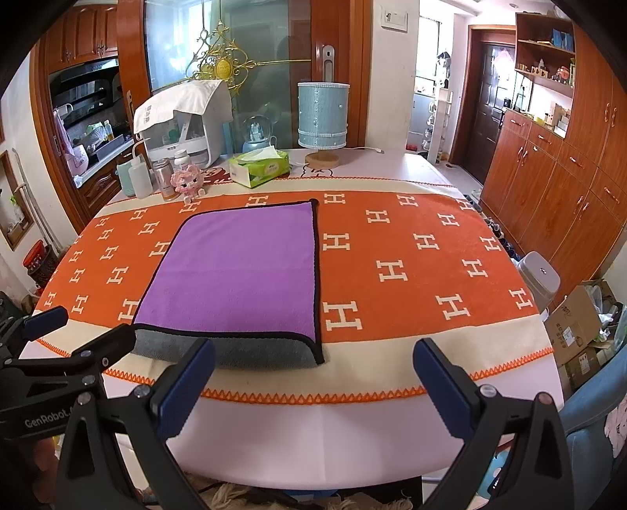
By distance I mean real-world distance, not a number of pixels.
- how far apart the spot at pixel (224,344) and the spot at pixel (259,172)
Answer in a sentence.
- The segment joining the spot at pixel (224,344) and the spot at pixel (259,172) has a length of 43.3 centimetres.
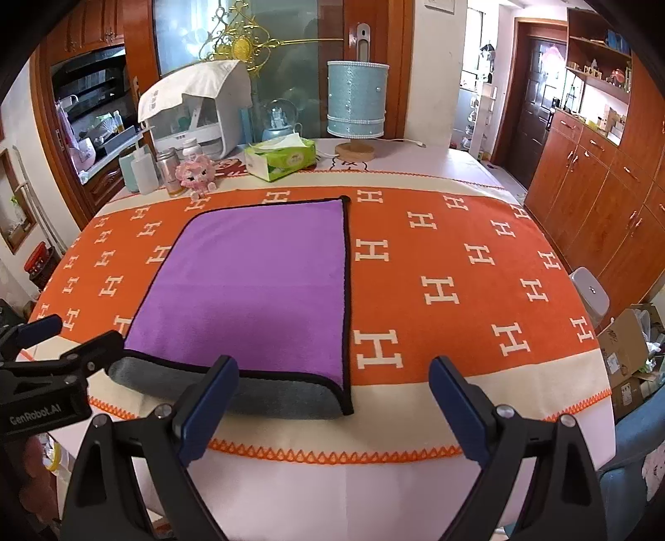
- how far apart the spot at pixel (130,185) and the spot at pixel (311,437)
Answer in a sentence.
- The segment joining the spot at pixel (130,185) and the spot at pixel (311,437) has a length of 77.0 centimetres.
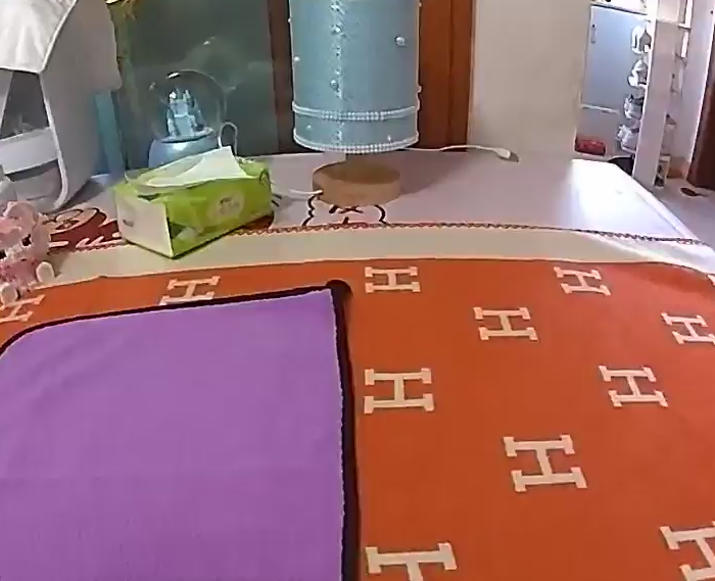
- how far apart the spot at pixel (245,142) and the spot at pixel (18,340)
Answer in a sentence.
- The segment joining the spot at pixel (245,142) and the spot at pixel (18,340) has a length of 52.0 centimetres.
